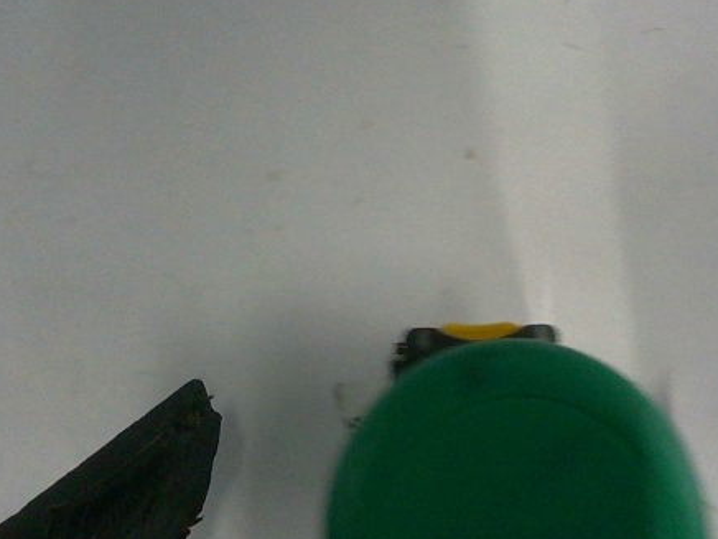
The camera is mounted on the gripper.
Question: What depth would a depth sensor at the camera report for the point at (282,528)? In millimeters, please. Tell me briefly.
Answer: Estimated at 134 mm.

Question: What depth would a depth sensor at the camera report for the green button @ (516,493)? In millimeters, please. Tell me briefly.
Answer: Estimated at 69 mm.

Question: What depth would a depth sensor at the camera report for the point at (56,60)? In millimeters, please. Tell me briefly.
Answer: Estimated at 152 mm.

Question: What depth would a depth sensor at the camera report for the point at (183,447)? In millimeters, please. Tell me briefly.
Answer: Estimated at 92 mm.

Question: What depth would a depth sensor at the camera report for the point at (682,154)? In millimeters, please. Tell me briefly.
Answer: Estimated at 134 mm.

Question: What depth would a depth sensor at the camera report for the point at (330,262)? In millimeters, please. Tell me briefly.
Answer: Estimated at 140 mm.

